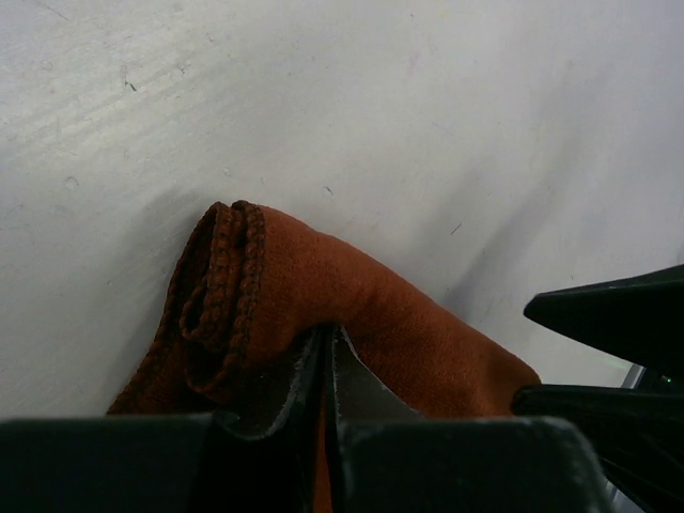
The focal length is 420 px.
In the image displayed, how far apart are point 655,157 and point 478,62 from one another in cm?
26.8

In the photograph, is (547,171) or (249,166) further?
(547,171)

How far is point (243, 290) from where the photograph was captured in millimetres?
114

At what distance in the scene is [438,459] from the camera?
0.104 ft

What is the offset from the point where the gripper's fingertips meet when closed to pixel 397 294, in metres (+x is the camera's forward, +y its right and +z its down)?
(0.003, 0.026, -0.012)

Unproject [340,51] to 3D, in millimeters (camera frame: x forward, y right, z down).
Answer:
(161, -3, -81)

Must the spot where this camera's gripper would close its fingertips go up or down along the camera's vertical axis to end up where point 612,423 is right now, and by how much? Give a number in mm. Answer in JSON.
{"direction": "down", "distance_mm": 26}

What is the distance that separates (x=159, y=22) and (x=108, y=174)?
0.157 ft

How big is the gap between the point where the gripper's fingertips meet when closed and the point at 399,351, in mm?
28

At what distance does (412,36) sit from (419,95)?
0.025 m

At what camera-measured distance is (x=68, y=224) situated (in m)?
0.115

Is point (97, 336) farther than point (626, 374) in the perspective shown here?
No

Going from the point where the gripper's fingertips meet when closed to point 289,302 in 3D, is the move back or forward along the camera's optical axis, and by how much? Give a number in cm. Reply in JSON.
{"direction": "back", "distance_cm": 2.6}

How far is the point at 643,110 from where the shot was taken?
1.130ft

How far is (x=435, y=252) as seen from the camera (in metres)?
0.208

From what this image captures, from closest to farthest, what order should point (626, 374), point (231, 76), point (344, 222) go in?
point (231, 76), point (344, 222), point (626, 374)

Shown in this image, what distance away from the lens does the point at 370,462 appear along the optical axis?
1.24 inches

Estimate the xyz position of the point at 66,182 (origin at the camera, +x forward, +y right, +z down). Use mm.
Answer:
(113, -78, -21)

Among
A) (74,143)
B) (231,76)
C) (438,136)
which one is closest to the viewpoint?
(74,143)

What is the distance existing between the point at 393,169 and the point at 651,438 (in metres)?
0.132

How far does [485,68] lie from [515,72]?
0.028 metres

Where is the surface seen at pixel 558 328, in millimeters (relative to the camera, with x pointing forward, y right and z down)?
(180, 91, 30)

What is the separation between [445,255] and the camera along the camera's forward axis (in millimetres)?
212

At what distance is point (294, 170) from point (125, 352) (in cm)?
8.3

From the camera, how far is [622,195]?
13.33 inches

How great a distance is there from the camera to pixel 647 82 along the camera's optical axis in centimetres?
34.3

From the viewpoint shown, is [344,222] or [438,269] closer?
[344,222]
